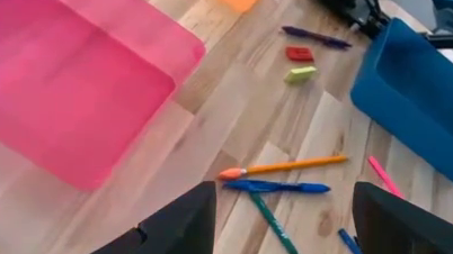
To get the pink bin at (x=34, y=47) centred in the shot as soon as possible, should the camera turn right or left?
left
Which direction, right or left as seen in the image, should the orange pencil at (x=231, y=173) be nudged to get it farther from the yellow-green eraser at (x=299, y=75)?
left
Reading the scene left to right like a line of text, which comes first, the yellow-green eraser at (x=299, y=75) or the orange pencil at (x=231, y=173)?
the orange pencil
